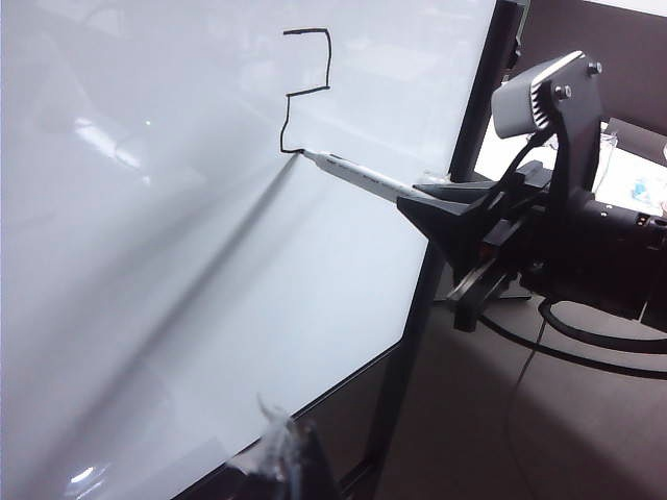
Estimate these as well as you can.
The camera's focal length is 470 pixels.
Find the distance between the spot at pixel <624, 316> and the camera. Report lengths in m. About 0.244 metres.
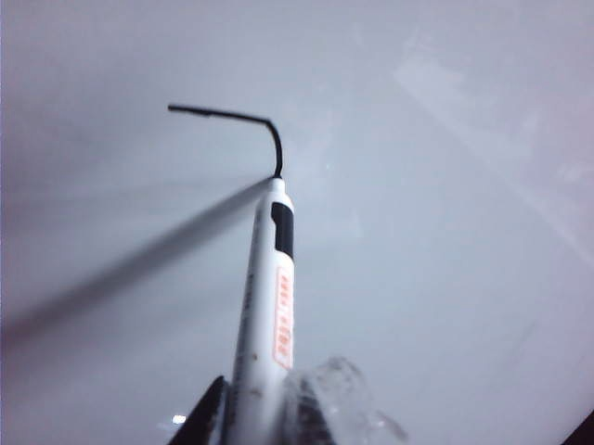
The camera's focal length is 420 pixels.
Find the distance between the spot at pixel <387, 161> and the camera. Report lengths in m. About 0.186 metres.
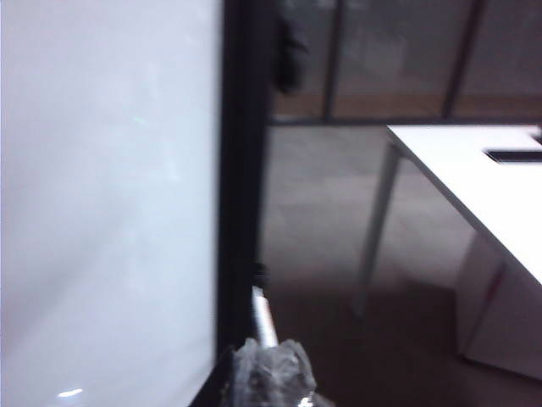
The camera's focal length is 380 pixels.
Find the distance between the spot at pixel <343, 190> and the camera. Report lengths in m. About 2.354 metres.
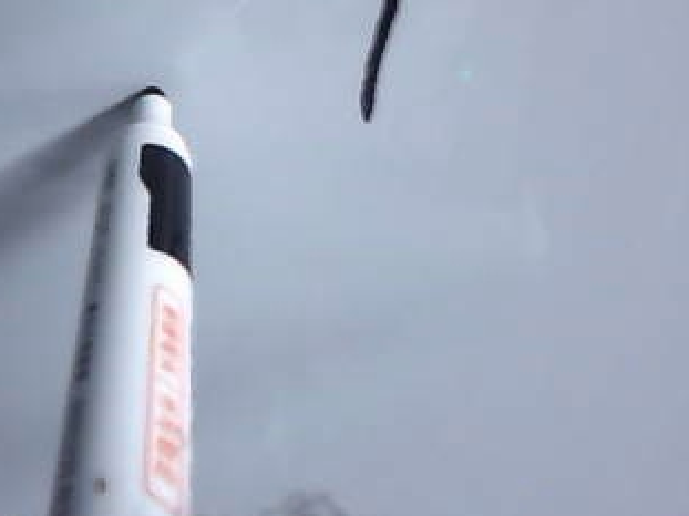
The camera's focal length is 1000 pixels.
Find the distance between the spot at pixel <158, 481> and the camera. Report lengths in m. About 0.103 metres.
